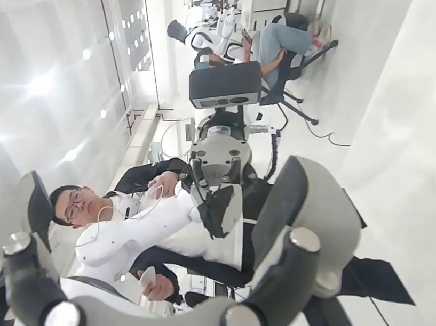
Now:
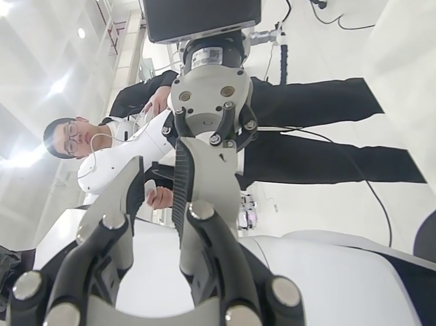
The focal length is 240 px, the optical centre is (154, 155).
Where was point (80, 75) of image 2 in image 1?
[92, 148]
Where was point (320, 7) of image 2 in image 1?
[313, 124]
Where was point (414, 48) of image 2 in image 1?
[381, 172]
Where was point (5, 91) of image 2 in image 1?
[20, 152]
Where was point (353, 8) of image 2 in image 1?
[340, 128]
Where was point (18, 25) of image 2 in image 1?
[51, 100]
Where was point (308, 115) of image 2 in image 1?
hidden
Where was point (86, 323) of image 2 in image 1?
on the gripper
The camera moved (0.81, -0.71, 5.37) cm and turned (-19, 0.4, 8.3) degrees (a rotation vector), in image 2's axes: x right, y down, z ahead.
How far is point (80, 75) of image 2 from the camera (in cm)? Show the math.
Match in image 1: (92, 148)
Lens distortion: small
Corrected for the turn = (92, 148) rotated by (19, -0.4, -8.3) degrees = (80, 75)
Disparity in x = 80 - 80 = 0 px, too small to triangulate
Depth by eye ≈ 541.8 cm
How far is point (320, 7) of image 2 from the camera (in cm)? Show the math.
Match in image 1: (313, 124)
Lens distortion: small
Corrected for the turn = (313, 124) rotated by (19, -0.4, -8.3) degrees = (317, 10)
Disparity in x = 317 - 320 = -3 px, too small to triangulate
Depth by eye ≈ 194.6 cm
